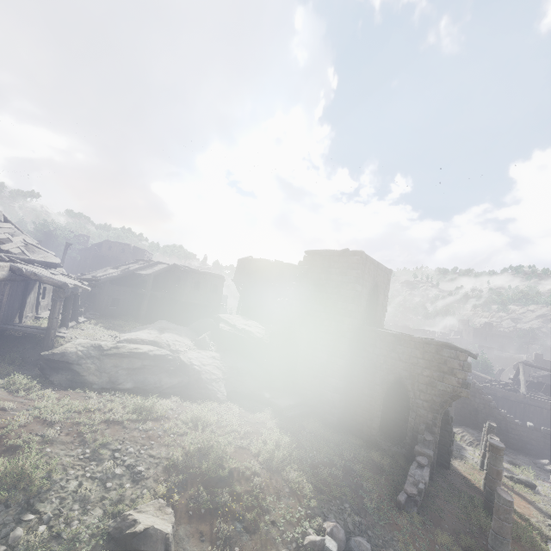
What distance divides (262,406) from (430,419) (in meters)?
8.79

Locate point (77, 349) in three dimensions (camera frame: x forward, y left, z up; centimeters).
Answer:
(1320, 947, -357)

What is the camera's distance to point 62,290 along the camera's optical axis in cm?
1409

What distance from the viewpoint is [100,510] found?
7.00 m

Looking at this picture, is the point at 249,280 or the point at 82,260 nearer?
the point at 249,280

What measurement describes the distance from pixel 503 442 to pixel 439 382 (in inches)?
692

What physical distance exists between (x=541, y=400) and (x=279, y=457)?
3176cm

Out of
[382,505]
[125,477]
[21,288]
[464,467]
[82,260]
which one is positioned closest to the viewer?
[125,477]

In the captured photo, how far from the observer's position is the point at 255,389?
17562 mm

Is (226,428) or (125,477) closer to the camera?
(125,477)

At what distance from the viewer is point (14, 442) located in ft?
25.0

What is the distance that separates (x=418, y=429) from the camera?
1391cm

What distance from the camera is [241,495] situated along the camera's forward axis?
8.52 metres

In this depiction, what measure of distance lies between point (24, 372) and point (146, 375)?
4964 mm

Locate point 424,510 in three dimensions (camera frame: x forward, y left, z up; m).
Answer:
(11.05, -5.95, -9.41)

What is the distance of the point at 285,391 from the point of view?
59.9 feet

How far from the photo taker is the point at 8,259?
42.2ft

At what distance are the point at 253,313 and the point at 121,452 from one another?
25.0 meters

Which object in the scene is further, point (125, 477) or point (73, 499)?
point (125, 477)

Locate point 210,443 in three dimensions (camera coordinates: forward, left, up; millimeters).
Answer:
(9727, 2295, -5942)

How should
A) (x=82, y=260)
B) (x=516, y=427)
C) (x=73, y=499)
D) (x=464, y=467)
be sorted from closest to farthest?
(x=73, y=499)
(x=464, y=467)
(x=516, y=427)
(x=82, y=260)

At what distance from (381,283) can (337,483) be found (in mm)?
13008

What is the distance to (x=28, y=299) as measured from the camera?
52.4 ft
